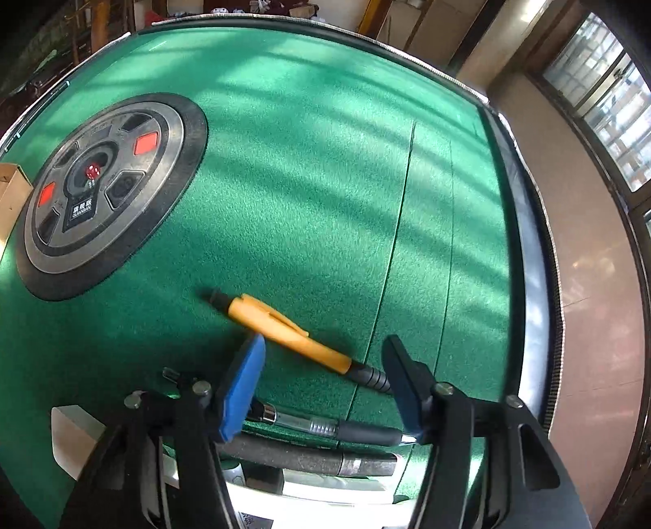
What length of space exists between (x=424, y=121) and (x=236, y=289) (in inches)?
10.85

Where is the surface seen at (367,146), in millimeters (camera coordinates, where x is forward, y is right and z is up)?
(196, 37, 111)

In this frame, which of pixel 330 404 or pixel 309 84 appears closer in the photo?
pixel 330 404

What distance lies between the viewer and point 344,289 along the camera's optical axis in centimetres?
14.7

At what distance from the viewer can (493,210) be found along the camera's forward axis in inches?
8.35

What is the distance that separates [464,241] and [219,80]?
0.989 ft

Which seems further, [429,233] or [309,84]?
[309,84]

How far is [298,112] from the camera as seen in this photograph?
0.196 metres

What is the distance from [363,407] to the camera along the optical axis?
0.125m

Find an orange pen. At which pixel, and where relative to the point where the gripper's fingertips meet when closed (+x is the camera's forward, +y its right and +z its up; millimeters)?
(293, 336), offset (-5, -17, 5)

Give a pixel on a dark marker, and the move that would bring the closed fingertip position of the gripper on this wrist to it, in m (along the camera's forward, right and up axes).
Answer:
(309, 458), offset (-0.035, -0.008, -0.050)

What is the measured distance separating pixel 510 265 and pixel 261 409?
236 mm

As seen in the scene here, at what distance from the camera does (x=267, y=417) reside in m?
0.104

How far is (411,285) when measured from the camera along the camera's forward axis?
0.158 metres

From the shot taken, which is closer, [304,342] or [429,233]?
[304,342]

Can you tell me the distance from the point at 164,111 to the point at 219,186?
13.0 cm

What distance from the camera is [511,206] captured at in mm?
215

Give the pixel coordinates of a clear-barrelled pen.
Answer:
(326,427)

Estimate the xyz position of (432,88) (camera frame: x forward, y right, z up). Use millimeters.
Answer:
(298, 178, 306)

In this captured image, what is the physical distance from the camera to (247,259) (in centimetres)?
14.0
